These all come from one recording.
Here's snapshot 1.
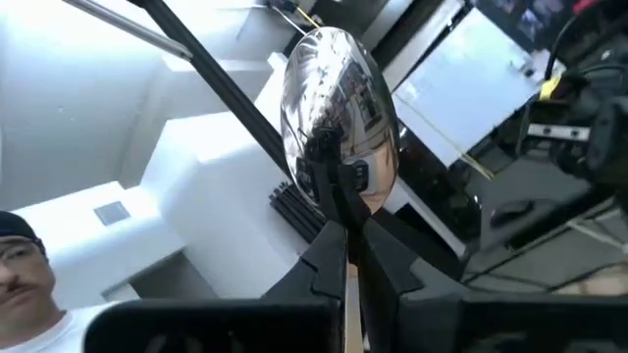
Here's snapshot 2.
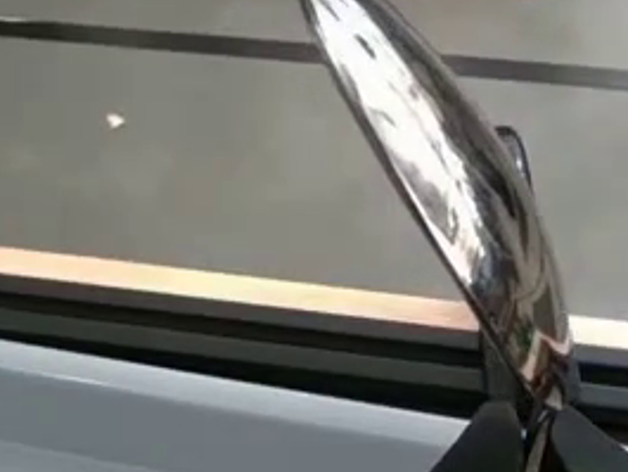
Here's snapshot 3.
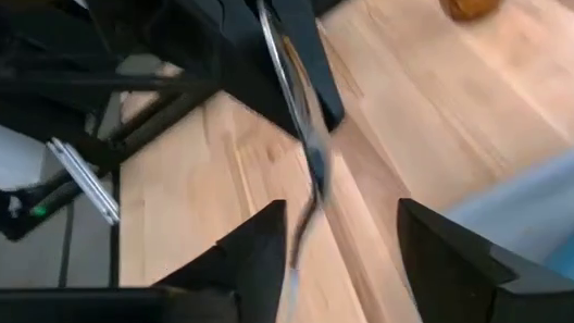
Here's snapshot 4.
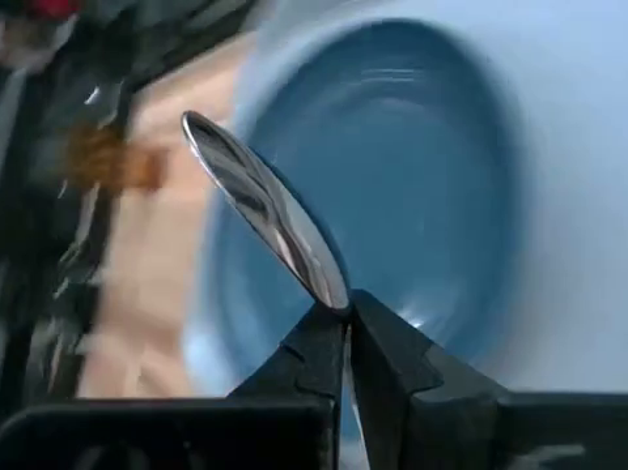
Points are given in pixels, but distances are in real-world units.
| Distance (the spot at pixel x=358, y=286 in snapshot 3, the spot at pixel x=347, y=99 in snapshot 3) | 21cm |
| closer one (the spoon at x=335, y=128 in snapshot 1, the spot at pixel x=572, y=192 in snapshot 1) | the spoon at x=335, y=128 in snapshot 1 |
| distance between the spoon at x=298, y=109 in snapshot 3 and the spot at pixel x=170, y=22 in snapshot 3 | 5cm |
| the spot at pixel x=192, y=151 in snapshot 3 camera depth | 54cm |
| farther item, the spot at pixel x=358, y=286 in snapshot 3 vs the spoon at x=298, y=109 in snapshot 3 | the spot at pixel x=358, y=286 in snapshot 3 |
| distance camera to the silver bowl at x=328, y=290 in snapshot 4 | 10cm |
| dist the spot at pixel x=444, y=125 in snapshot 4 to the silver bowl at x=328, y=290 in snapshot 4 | 17cm |
